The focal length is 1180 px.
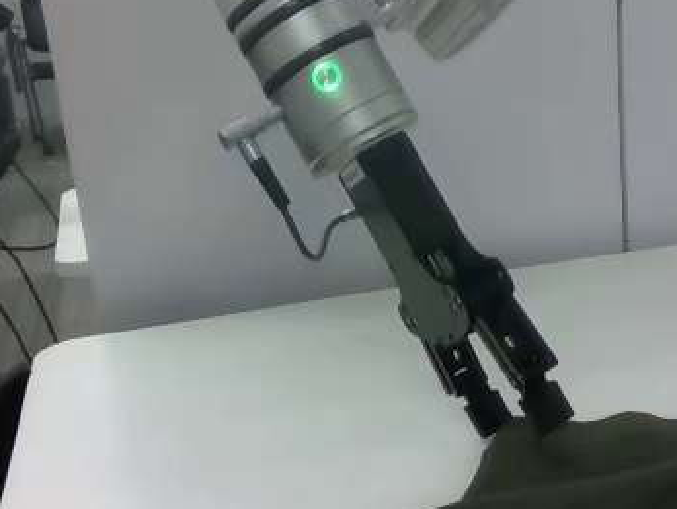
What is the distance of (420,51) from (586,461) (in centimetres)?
36.4

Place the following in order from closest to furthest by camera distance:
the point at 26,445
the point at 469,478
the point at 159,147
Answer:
the point at 469,478 → the point at 26,445 → the point at 159,147

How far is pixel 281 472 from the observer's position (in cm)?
60.0

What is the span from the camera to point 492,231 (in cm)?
88.2

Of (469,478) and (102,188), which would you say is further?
(102,188)

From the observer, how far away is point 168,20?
80.5 cm

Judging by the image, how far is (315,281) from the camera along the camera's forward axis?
0.88 meters

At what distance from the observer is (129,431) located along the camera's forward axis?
0.67m

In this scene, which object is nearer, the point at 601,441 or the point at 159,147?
the point at 601,441

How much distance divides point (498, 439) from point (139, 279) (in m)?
0.36

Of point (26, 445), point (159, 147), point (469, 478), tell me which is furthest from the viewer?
point (159, 147)

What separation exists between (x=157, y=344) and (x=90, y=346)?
4.8cm

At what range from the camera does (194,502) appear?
0.58m

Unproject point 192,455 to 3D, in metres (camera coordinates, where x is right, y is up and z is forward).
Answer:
(-0.078, -0.108, 0.632)

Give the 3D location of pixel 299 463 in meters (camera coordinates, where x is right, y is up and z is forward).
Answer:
(-0.020, -0.108, 0.607)

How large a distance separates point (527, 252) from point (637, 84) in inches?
5.69

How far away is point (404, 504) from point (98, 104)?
0.40m

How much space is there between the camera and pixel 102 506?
0.58m

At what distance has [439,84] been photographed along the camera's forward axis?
844 mm

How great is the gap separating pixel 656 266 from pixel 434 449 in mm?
310

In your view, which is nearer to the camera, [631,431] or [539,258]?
[631,431]

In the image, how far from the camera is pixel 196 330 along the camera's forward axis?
823 mm

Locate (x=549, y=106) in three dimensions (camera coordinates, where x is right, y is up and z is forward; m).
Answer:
(0.152, 0.107, 0.857)
